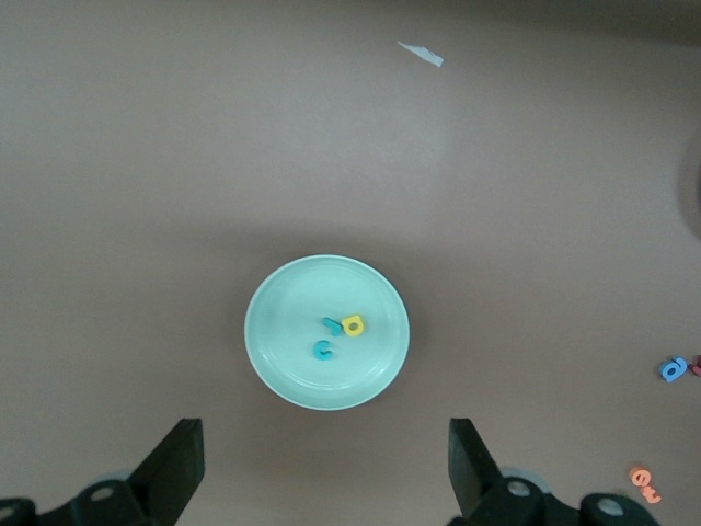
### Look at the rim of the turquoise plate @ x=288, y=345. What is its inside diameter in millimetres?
186 mm

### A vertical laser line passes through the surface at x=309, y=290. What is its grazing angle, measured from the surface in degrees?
88°

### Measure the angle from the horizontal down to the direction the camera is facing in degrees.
79°

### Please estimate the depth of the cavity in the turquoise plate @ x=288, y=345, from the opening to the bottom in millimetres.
19 mm

